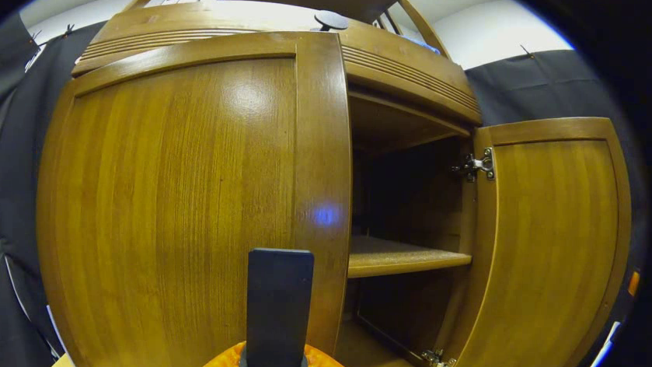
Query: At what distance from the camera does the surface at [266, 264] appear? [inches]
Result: It's roughly 3.9 in from the lens.
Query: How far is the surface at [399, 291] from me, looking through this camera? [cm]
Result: Its depth is about 46.7 cm.
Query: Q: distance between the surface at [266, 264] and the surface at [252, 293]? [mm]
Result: Approximately 17 mm.
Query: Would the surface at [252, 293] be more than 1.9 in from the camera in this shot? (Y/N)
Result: Y
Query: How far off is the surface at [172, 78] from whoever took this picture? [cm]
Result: About 14.7 cm.
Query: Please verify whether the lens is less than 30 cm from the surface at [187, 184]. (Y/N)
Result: Y
